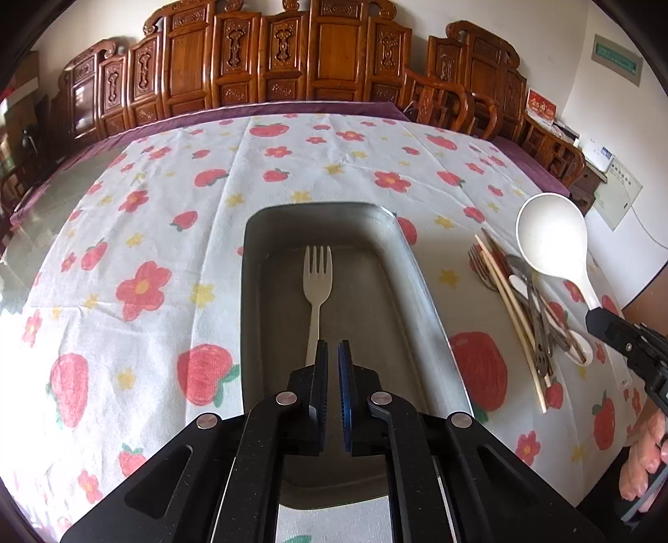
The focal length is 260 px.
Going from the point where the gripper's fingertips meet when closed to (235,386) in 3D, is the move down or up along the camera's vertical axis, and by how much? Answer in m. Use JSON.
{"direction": "down", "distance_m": 0.039}

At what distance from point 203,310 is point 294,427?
0.161m

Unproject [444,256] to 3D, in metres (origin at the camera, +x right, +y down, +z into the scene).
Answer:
(0.120, -0.030, 0.261)

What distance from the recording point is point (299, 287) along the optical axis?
0.217 metres

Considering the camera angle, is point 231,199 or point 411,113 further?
point 411,113

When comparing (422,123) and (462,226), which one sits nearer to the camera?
(462,226)

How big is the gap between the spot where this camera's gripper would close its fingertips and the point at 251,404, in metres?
0.053

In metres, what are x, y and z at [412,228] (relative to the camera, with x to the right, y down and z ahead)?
(0.090, -0.064, 0.281)

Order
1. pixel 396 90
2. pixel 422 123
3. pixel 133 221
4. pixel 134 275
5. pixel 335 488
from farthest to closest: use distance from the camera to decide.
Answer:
pixel 396 90
pixel 422 123
pixel 133 221
pixel 134 275
pixel 335 488

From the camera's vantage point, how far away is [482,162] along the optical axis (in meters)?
0.456

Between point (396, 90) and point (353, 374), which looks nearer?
point (353, 374)

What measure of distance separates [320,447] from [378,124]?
603 mm

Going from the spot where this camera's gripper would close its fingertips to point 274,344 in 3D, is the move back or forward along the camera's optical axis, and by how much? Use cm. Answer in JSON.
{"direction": "forward", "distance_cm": 5.5}

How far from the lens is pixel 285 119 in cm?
47.0

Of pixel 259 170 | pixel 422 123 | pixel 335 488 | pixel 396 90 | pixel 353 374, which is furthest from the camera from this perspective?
pixel 396 90

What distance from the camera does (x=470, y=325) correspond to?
0.696 ft

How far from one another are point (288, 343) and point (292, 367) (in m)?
0.019

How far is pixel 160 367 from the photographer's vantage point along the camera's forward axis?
162mm

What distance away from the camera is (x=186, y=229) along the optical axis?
251 mm

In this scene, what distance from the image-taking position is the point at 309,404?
8.0 centimetres

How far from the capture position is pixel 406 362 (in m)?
0.186

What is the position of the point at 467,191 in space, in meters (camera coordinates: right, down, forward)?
(0.219, -0.151, 0.358)

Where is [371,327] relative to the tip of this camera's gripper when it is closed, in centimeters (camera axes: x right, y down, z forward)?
(3.1, 0.0, 7.1)

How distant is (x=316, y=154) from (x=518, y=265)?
0.333m

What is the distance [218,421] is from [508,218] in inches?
17.23

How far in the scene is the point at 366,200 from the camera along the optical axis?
0.999 feet

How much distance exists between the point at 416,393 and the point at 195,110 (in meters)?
1.338
